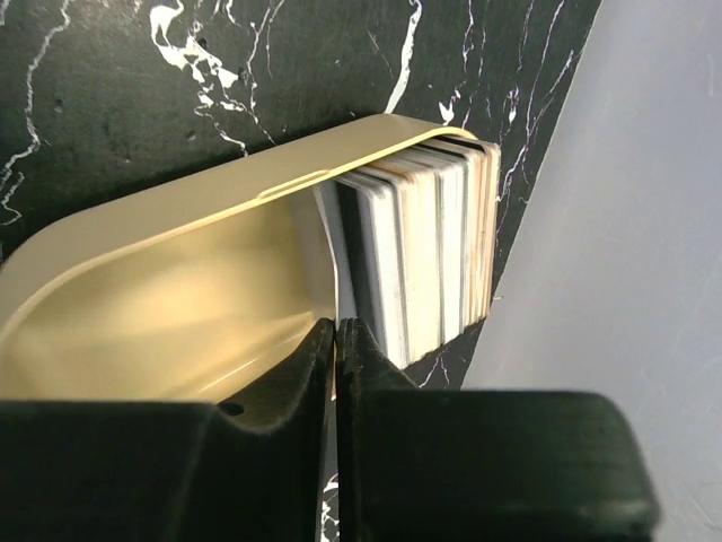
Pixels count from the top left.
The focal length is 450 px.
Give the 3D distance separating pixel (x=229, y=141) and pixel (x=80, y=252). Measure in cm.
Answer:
Close to 6.8 cm.
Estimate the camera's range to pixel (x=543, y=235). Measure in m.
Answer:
0.346 m.
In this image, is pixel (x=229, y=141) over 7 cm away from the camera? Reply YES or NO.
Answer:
YES
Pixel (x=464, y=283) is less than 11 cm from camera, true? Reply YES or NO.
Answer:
NO
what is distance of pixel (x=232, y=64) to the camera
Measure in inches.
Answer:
Roughly 5.9 in.
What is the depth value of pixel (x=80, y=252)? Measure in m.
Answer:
Around 0.114 m.
